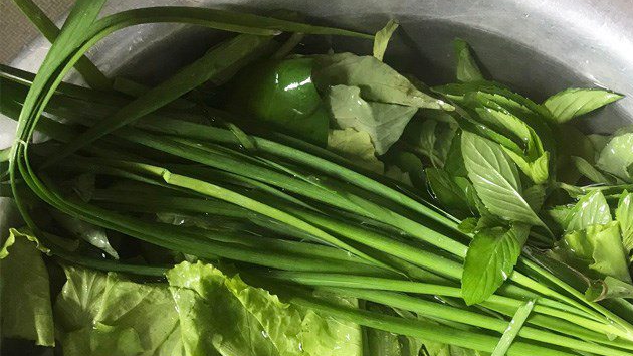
The dark green leaf at column 372, row 80 from the herb leaf at column 496, row 180, distance? [inches] No need to be exact.
3
The dark green leaf at column 372, row 80 — depth? [inches] No need to be exact.
21
